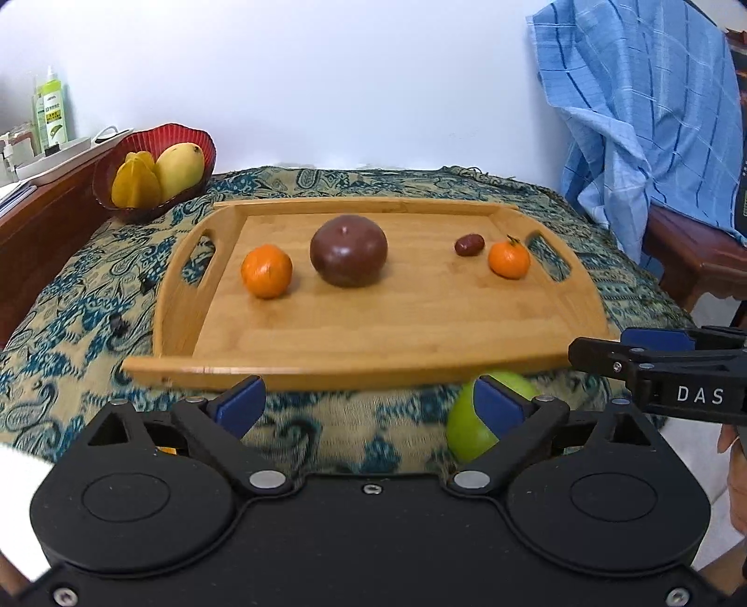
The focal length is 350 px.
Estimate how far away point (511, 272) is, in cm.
30.3
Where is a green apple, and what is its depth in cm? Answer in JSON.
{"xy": [472, 430], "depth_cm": 16.4}
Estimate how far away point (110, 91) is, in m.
0.51
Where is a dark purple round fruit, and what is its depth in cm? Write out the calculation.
Location: (349, 250)
Opposite edges: (310, 245), (387, 256)
Span in pixels = sqrt((387 - 310)^2 + (256 - 245)^2) = 78 px
Real span ≈ 6.3 cm
Depth = focal length * real span / span in pixels = 350 * 6.3 / 78 = 28.3 cm
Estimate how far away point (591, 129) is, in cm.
59.8
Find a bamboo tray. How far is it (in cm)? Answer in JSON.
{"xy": [374, 327], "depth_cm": 25.4}
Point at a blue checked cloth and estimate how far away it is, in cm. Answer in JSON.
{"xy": [644, 122], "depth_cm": 52.1}
